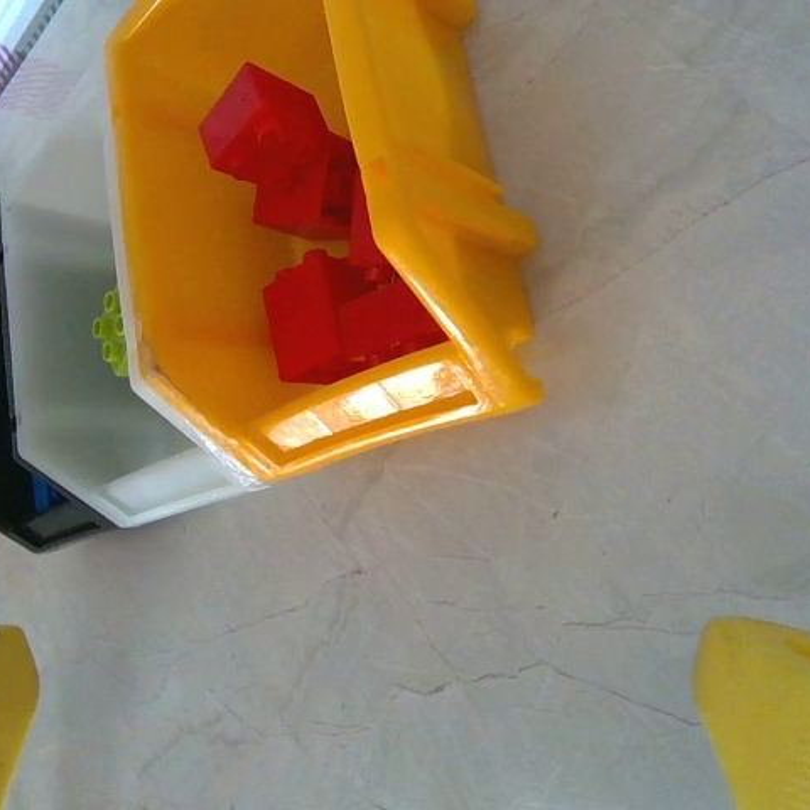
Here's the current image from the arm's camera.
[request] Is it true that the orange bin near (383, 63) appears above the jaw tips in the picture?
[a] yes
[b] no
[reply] [a]
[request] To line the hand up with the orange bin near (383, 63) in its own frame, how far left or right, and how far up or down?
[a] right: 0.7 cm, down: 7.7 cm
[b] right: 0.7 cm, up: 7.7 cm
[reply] [b]
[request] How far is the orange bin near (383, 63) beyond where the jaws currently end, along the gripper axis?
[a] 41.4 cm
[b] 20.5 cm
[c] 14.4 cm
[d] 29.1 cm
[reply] [c]
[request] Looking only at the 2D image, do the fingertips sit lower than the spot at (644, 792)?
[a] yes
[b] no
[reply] [b]
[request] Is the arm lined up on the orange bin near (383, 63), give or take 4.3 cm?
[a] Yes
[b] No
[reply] [b]
